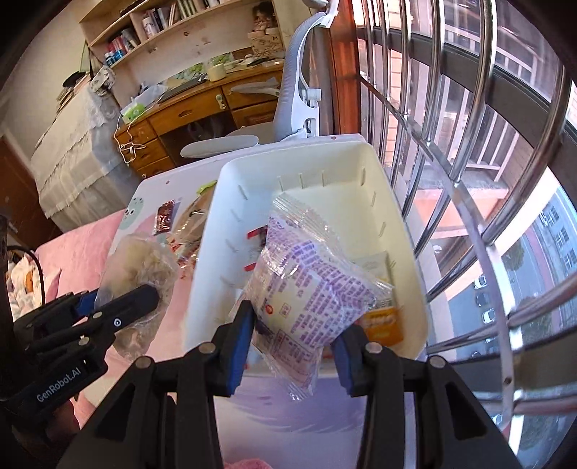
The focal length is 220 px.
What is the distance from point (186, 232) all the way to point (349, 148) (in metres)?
0.295

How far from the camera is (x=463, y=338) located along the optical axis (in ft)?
0.843

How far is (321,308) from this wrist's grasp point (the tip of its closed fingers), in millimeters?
45

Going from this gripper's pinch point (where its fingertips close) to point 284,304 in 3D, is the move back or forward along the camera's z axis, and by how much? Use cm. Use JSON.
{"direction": "back", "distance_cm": 3.2}

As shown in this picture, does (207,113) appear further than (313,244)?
Yes

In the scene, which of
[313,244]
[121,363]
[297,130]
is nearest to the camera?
[313,244]

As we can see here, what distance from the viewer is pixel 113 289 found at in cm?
12.2

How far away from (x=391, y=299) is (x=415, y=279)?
2.54 inches

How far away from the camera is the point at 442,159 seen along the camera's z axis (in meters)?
0.298

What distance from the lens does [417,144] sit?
0.363 meters

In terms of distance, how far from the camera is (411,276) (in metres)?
0.201

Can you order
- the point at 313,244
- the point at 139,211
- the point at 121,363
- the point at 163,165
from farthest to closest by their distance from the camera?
the point at 163,165 → the point at 139,211 → the point at 121,363 → the point at 313,244

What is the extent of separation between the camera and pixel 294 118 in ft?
1.867

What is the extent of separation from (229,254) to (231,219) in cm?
6.2

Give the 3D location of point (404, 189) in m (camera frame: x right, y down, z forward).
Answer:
(0.326, -0.166, 0.546)

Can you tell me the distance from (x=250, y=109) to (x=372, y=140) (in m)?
0.668

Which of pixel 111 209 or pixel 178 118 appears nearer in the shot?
pixel 178 118

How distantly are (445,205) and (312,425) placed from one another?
402mm

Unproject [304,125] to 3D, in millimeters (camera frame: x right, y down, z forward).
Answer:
(49, -397, 632)

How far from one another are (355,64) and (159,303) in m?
0.870

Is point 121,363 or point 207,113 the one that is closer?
point 121,363

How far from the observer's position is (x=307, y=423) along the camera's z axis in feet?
0.684

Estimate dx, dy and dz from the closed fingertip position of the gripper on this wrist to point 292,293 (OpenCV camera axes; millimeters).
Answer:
(0, -17, -35)

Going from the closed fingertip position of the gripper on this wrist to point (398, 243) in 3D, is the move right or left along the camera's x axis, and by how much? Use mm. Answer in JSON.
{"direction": "right", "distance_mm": 129}

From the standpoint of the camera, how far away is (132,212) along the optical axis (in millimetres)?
500

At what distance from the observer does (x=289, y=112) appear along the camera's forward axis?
0.533 metres

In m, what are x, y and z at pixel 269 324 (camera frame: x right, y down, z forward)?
(-0.010, 0.037, 0.105)
